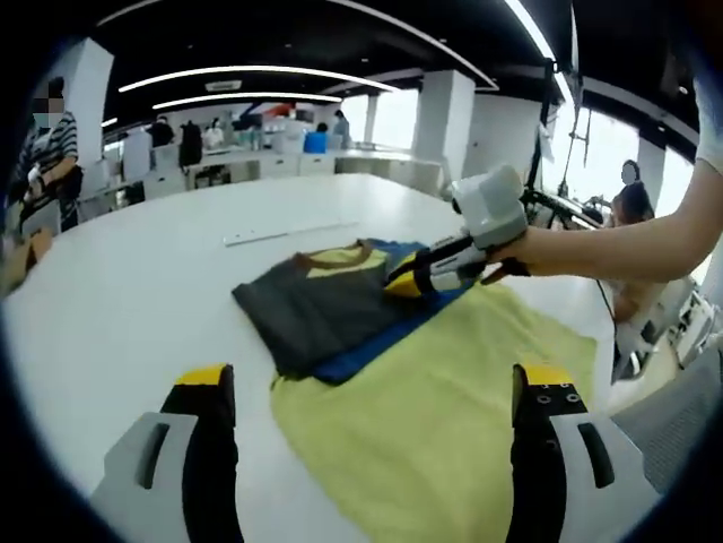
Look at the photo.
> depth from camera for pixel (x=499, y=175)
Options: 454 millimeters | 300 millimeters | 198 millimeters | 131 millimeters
198 millimeters
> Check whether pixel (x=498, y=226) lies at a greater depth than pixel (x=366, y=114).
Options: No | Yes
No
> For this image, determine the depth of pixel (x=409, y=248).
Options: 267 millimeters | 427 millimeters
427 millimeters
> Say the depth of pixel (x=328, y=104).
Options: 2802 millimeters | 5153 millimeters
5153 millimeters
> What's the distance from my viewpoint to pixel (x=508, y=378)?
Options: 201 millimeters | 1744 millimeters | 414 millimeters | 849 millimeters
201 millimeters
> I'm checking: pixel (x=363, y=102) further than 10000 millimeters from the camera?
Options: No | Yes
No
